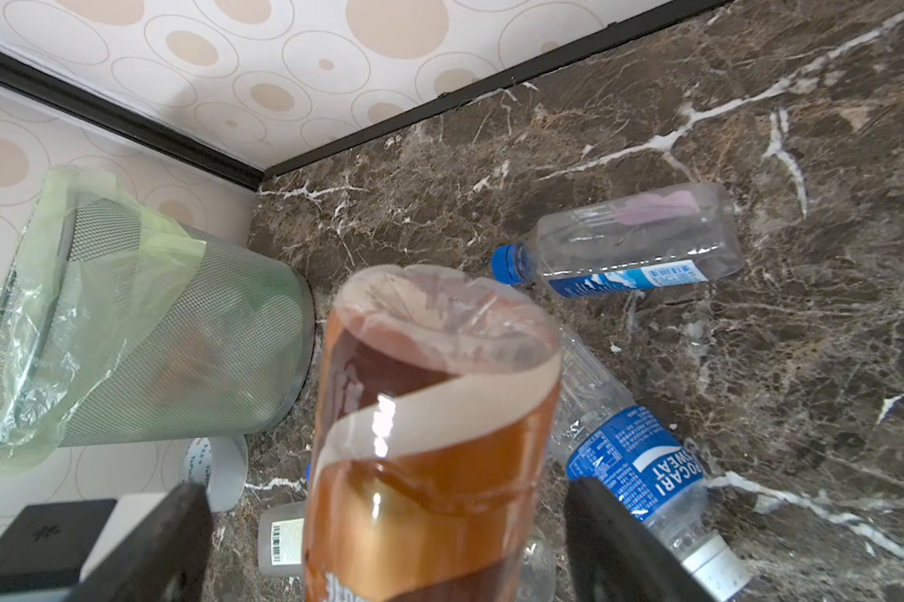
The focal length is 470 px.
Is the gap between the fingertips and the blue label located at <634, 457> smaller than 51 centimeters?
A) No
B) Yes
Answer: B)
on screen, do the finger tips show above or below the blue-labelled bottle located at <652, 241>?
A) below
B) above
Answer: A)
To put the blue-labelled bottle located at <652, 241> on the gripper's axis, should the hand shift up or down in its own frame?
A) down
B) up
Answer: A)
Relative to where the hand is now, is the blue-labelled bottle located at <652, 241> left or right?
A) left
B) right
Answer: B)
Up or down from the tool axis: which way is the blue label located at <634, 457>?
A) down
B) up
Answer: A)
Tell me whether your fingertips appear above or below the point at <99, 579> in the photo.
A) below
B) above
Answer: B)
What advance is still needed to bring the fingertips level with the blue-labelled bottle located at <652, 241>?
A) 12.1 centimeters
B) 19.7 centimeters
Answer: B)
